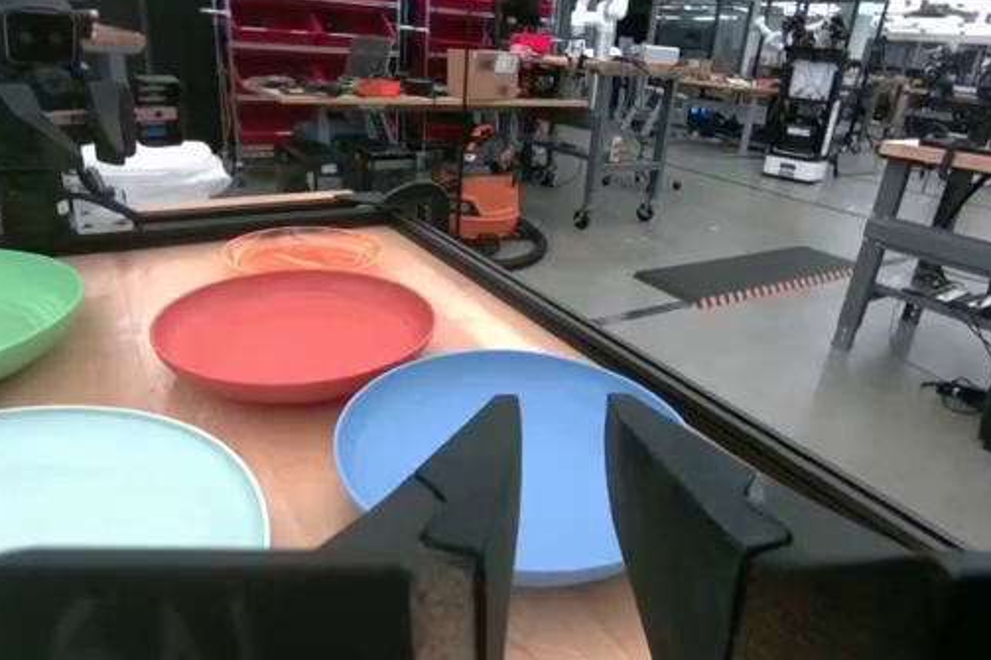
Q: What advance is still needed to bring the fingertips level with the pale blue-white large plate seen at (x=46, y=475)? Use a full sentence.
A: The forward distance from the fingertips along the gripper's pointing direction to the pale blue-white large plate seen at (x=46, y=475) is 6.9 in.
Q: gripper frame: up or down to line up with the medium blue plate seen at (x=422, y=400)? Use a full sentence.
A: For pointing at the medium blue plate seen at (x=422, y=400), the required vertical shift in the gripper's frame is down.
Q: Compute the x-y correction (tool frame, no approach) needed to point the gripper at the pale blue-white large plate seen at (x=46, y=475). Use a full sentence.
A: In the wrist camera view, aligning the jaws with the pale blue-white large plate seen at (x=46, y=475) takes a move of 9.5 in left and 5.4 in down.
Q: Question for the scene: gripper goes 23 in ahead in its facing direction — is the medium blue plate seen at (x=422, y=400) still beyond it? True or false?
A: False
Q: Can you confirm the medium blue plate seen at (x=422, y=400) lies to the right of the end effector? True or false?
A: False
